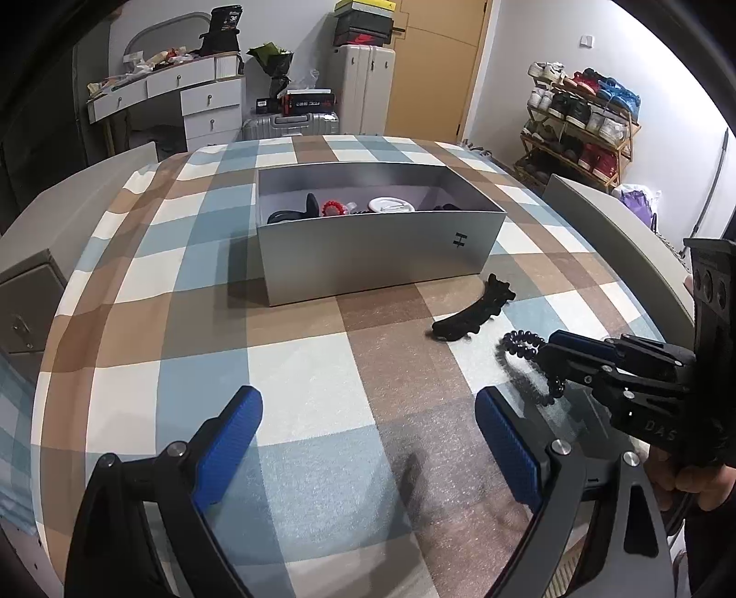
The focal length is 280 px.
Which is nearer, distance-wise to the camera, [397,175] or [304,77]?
[397,175]

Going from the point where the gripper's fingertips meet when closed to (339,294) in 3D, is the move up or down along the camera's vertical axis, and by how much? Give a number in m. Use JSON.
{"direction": "up", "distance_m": 0.049}

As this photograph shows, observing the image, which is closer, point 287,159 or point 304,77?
point 287,159

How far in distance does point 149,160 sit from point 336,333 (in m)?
0.522

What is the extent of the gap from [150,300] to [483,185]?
468mm

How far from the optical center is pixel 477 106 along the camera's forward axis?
71.21 inches

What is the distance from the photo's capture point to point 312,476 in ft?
0.394

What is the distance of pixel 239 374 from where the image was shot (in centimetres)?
15.0

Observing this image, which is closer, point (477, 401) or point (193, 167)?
point (477, 401)

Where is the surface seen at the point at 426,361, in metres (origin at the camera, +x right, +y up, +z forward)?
(0.036, -0.029, 0.172)

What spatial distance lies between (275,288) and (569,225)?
0.460 meters

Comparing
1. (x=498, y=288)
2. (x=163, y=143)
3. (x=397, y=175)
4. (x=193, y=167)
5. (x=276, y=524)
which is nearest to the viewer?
(x=276, y=524)

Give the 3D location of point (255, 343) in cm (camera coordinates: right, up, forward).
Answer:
(-7.0, -1.8, 16.6)

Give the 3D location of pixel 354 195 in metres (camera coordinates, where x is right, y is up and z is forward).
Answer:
(-0.013, 0.109, 0.243)

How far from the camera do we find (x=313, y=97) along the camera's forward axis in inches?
39.95

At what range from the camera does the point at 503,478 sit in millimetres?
125

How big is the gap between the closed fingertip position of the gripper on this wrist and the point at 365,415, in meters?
0.024

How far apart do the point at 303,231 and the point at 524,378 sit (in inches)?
6.71

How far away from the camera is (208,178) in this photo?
32.0 cm

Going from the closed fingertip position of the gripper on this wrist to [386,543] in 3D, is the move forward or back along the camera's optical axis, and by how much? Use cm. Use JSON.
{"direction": "back", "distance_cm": 3.0}

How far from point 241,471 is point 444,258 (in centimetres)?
19.4

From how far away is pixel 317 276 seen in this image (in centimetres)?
18.0

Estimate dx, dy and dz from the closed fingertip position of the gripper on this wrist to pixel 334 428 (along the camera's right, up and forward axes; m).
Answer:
(-0.018, -0.025, 0.008)

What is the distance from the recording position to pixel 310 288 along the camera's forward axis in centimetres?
18.6

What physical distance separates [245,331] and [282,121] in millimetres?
1304

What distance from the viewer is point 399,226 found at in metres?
0.170

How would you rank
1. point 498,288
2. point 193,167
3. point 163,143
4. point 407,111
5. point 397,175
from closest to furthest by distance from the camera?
1. point 498,288
2. point 397,175
3. point 193,167
4. point 163,143
5. point 407,111
